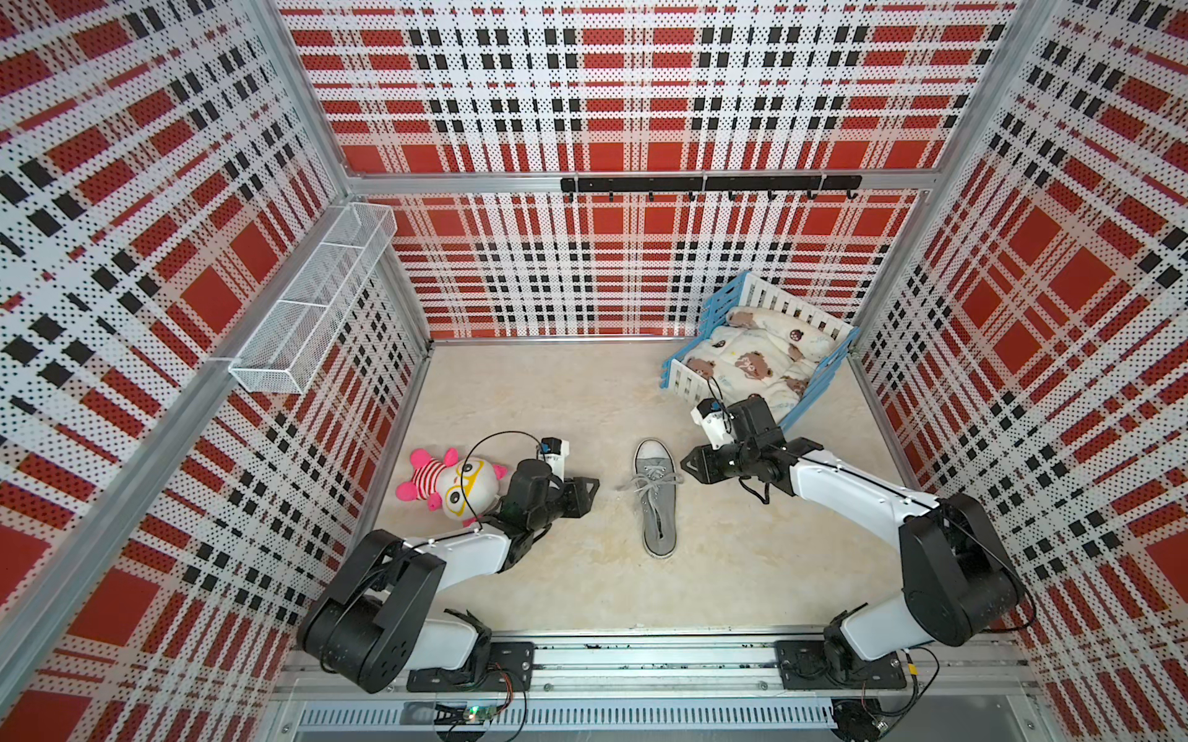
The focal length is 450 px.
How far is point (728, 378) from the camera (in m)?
1.031
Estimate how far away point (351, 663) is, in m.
0.417
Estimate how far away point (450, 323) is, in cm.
126.1
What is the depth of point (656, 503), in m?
0.883
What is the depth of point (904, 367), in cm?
106.3
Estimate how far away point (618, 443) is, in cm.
102.8
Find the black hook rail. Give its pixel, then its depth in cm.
(610, 183), 89.3 cm
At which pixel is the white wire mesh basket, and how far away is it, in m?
(283, 354), 0.698 m
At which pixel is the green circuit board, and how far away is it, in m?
(443, 713), 0.736 m
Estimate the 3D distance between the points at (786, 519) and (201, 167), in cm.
111.2
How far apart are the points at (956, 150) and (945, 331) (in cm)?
34.4
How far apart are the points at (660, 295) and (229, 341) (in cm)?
87.9
